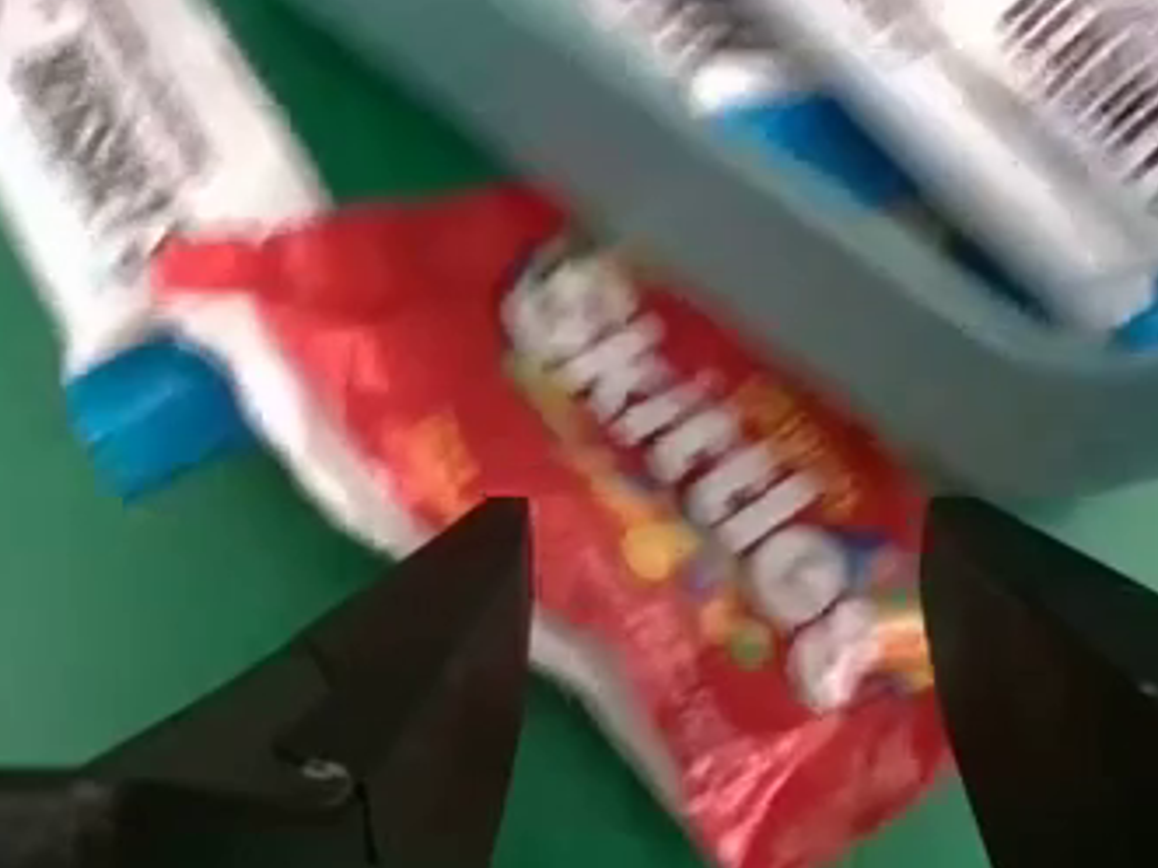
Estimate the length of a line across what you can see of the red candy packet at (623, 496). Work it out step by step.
Actual size: about 8.3 cm
Edges: (329, 219), (928, 783)
Apparent size = sqrt((928 - 329)^2 + (783 - 219)^2) = 823 px
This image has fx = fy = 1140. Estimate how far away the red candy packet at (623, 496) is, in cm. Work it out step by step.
Distance from the camera = focal length * actual size / apparent size = 1140 * 8.3 / 823 = 11.5 cm
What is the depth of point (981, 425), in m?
0.106
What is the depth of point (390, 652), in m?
0.072
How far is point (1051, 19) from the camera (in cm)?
12.0
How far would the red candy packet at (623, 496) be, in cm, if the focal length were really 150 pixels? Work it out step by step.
Distance from the camera = focal length * actual size / apparent size = 150 * 8.3 / 823 = 1.5 cm
